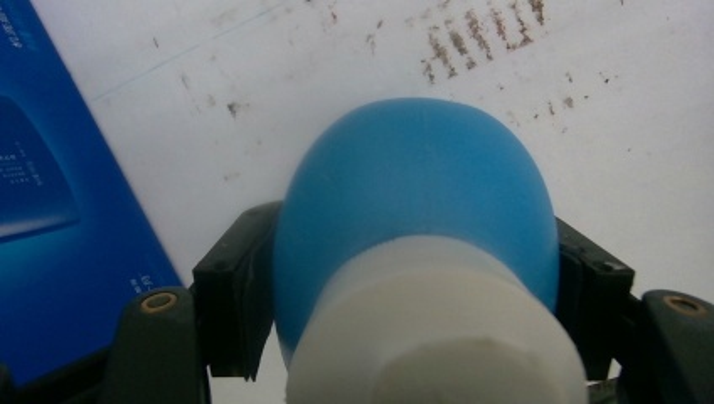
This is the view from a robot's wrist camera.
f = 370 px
Looking at the blue bottle near (413, 209) and the point at (4, 298), what sits nearer the lens is the blue bottle near (413, 209).
Looking at the point at (132, 248) and the point at (591, 312), what sits nearer the lens is the point at (591, 312).
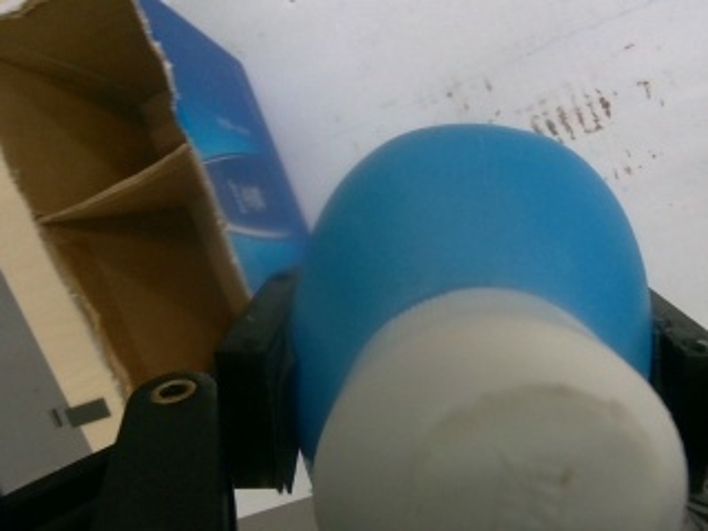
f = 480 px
Looking at the box near (129, 222) and the bottle near (472, 266), what sits nearer the lens is the bottle.
Looking at the point at (578, 32) and the point at (224, 167), what sits nearer the lens is the point at (224, 167).
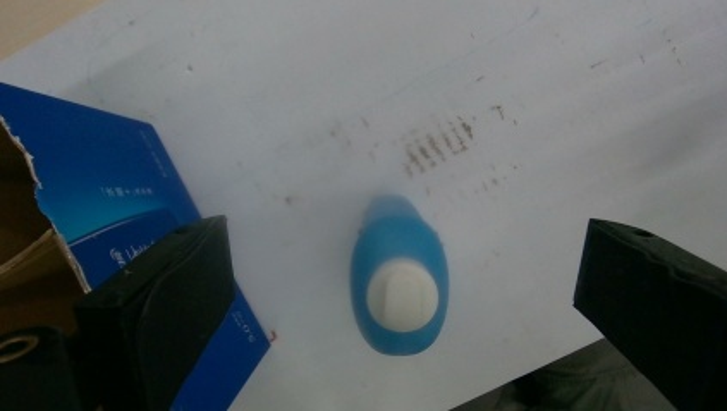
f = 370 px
Looking at the point at (284, 66) and the bottle near (399, 276), what sits nearer the lens is the bottle near (399, 276).
